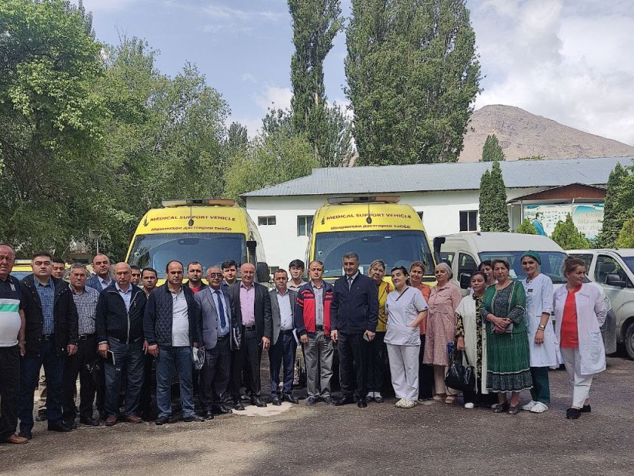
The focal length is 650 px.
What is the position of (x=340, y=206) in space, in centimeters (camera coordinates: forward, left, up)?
(1063, -38, 52)

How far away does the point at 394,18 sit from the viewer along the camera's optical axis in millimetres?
43117

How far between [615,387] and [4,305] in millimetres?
7554

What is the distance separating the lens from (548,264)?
36.7ft

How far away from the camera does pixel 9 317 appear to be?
6214 millimetres

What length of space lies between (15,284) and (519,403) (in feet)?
18.9

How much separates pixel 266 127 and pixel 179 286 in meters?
45.7

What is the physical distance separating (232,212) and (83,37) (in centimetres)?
934

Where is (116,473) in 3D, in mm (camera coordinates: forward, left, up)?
(5396, 1673, -1961)

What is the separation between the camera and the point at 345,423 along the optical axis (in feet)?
23.0

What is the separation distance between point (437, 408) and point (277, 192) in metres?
33.1

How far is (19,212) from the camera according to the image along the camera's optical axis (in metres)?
17.3

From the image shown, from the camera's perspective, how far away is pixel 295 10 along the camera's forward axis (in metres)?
44.6

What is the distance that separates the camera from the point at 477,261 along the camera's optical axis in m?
11.3

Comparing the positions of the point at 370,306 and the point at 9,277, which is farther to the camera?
the point at 370,306

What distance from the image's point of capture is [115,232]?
26527mm

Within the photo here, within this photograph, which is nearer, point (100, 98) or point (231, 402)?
point (231, 402)

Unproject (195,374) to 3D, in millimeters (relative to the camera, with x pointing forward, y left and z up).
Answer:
(8018, 1499, -1688)

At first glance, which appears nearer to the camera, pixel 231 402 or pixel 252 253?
pixel 231 402

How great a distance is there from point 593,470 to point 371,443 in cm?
193

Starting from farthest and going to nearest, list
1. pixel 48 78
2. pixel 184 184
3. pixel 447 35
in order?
pixel 447 35, pixel 184 184, pixel 48 78

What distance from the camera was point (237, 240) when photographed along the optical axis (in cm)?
1021

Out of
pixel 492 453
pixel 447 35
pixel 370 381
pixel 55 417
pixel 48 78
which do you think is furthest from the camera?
pixel 447 35
